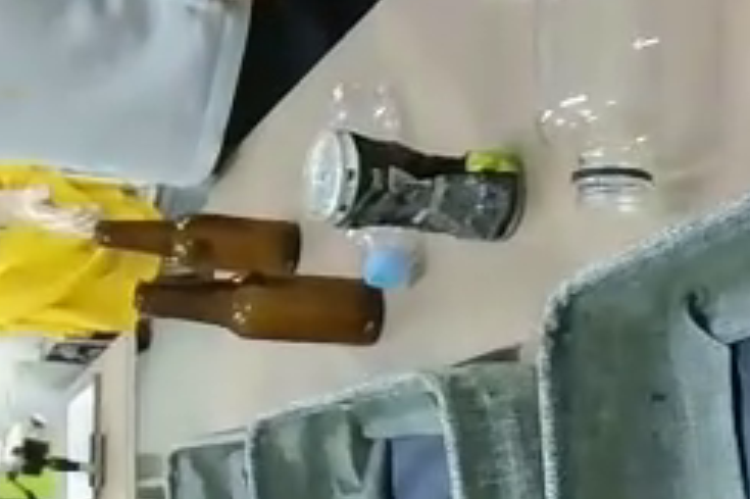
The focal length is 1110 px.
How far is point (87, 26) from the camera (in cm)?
110.1
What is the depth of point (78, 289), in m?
2.544
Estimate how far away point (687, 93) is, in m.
0.551
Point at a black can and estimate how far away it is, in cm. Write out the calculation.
Pixel: (362, 179)
Edge pixels: (308, 174), (523, 204)
Apparent size = √((523 - 308)² + (204 - 174)²) = 217 px
Physical size ≈ 13.4 cm
Distance from the camera = focal length × physical size / apparent size = 1110 × 13.4 / 217 = 68.5 cm
